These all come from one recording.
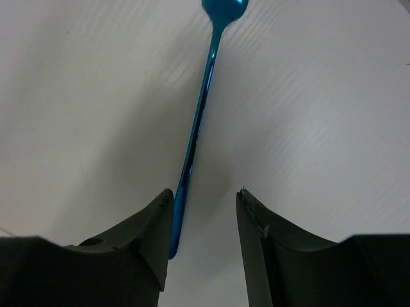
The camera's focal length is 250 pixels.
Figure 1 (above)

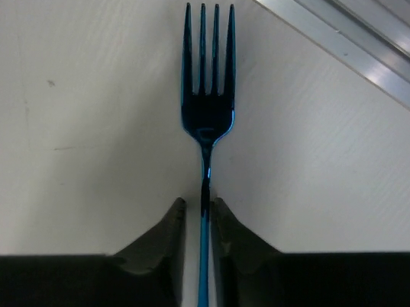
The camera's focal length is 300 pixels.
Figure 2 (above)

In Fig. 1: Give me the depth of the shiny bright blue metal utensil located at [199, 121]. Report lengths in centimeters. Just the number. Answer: 15.1
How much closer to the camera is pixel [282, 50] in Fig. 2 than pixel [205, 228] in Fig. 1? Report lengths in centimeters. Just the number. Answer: 4.7
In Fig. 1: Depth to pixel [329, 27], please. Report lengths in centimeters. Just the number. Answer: 13.5
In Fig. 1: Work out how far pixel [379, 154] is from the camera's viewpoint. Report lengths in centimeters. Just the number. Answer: 16.0
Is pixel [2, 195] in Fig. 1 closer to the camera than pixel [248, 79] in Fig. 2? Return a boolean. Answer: False
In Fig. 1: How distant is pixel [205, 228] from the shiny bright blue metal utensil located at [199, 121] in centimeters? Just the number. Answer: 7.6
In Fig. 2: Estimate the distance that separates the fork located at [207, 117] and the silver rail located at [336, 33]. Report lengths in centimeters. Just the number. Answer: 6.5
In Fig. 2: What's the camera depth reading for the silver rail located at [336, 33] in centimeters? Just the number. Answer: 12.8
